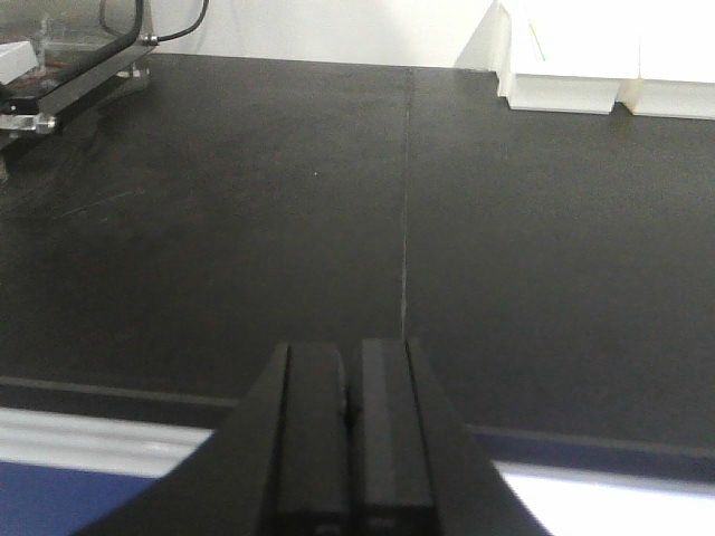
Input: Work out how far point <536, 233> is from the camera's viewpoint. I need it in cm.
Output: 47 cm or so.
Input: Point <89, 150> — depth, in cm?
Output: Roughly 59 cm.
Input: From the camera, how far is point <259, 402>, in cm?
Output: Its depth is about 9 cm.
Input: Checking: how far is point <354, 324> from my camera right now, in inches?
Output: Close to 14 in.
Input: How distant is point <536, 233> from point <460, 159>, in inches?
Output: I get 6 in.
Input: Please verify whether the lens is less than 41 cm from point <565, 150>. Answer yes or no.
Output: No.
